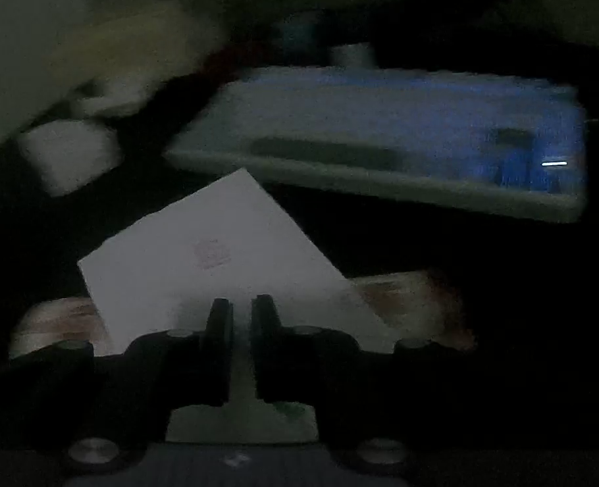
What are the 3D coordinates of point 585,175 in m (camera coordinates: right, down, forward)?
(0.197, -0.041, 0.294)

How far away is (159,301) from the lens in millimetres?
154

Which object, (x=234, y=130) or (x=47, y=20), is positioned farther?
(x=47, y=20)

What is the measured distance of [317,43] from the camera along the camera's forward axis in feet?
1.52

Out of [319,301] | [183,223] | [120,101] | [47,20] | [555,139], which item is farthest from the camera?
[47,20]

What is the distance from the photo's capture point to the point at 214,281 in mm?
158

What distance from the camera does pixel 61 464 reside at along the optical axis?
2.11 inches

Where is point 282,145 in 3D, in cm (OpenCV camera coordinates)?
(-1.2, -7.1, 35.3)

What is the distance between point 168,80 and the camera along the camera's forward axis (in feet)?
1.68

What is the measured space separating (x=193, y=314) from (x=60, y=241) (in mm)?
257

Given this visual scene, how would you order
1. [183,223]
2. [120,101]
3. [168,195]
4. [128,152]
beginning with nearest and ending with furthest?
1. [183,223]
2. [168,195]
3. [128,152]
4. [120,101]

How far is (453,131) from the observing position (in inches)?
12.66

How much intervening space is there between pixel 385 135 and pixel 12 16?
0.89 meters

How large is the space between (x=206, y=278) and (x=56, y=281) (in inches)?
8.41

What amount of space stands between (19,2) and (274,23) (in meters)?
0.64

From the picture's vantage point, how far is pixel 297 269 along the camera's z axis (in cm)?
16.0

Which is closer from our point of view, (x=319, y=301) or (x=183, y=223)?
(x=319, y=301)

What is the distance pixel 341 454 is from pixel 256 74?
420 mm

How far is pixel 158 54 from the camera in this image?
49.0 centimetres

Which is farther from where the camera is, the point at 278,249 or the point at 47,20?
the point at 47,20

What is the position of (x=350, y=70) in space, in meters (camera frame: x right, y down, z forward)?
(0.046, -0.147, 0.402)

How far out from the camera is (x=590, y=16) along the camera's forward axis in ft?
1.36

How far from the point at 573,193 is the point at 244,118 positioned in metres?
0.26
